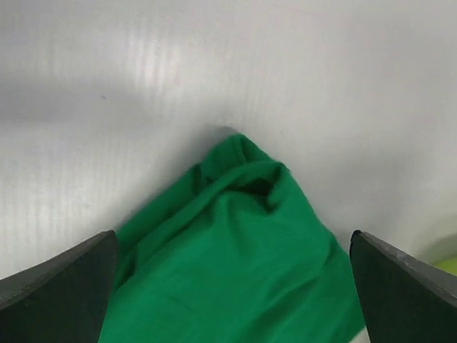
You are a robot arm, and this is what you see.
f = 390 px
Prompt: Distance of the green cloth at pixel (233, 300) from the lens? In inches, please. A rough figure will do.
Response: roughly 11 in

